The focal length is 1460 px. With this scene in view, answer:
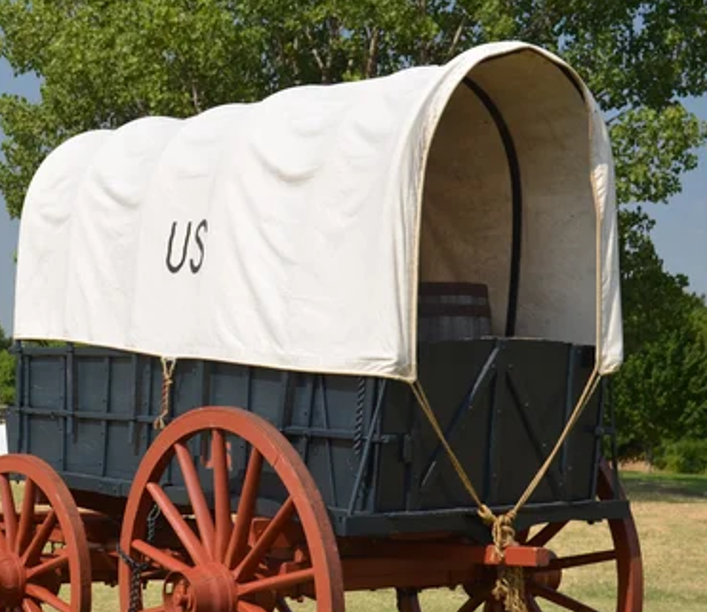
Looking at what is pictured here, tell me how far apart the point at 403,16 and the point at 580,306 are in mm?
16535

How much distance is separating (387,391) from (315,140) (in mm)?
1272

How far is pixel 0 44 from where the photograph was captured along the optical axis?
28536mm

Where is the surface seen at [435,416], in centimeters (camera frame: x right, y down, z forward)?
(36, 49, 649)

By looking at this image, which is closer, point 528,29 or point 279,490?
point 279,490

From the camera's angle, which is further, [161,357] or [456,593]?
[456,593]

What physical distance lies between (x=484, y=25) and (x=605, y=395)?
57.4 ft

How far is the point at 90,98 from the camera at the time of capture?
1010 inches

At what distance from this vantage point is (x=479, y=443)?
6.68 metres

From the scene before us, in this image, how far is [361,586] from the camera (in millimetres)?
6759

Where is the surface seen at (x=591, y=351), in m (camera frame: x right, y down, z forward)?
(1.17, 0.23, 7.24)

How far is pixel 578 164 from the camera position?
744 cm

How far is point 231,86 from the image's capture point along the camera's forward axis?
955 inches

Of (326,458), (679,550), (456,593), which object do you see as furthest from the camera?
(679,550)

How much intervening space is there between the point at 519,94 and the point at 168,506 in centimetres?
272

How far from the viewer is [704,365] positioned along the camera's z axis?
155 ft

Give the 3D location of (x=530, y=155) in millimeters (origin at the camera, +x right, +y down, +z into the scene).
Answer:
(922, -783, 7623)

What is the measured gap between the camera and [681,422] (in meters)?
47.0

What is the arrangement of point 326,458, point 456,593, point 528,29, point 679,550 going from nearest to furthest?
point 326,458, point 456,593, point 679,550, point 528,29

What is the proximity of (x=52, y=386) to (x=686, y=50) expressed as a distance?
20.1m

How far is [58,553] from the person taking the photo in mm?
8174

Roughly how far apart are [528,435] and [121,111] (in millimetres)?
20560

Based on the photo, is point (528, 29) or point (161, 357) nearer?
point (161, 357)
